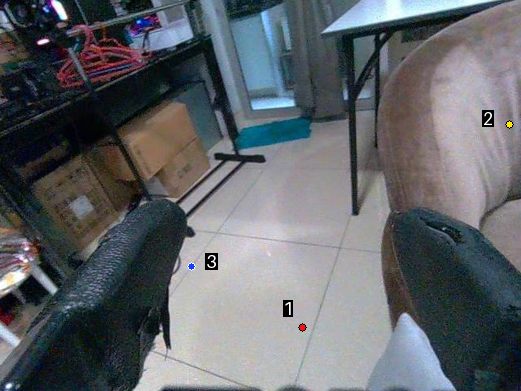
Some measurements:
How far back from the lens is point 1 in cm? 98.0
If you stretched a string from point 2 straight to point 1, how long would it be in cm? 72.6
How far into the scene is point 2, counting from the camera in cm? 63.8
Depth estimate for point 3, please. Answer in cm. 129.6
